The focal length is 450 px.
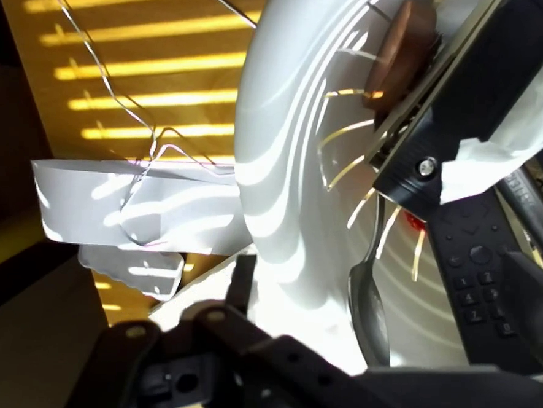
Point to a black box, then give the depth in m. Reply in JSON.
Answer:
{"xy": [471, 100], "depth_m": 0.216}

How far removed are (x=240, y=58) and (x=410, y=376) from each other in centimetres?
31.2

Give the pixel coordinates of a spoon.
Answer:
(369,314)

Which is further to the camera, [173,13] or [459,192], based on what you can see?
[173,13]

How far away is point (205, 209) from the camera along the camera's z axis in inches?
16.40

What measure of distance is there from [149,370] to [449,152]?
18.1cm

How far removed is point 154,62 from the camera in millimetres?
382

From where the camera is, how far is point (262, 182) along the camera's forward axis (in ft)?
0.714

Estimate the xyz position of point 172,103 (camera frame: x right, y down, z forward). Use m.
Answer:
(-0.084, -0.086, 0.392)

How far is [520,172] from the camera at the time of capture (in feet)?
0.786

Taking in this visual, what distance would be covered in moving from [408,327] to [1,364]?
3.028ft

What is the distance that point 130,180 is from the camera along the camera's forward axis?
423mm

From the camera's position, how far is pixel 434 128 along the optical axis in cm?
22.2

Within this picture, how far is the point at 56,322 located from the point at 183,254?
2.490ft

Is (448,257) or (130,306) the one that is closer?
(448,257)

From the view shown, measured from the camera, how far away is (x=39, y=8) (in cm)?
39.3

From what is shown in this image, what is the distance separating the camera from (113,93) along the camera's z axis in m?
0.404

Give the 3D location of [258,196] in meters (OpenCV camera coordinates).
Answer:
(-0.006, -0.003, 0.220)

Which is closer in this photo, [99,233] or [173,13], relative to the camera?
[173,13]
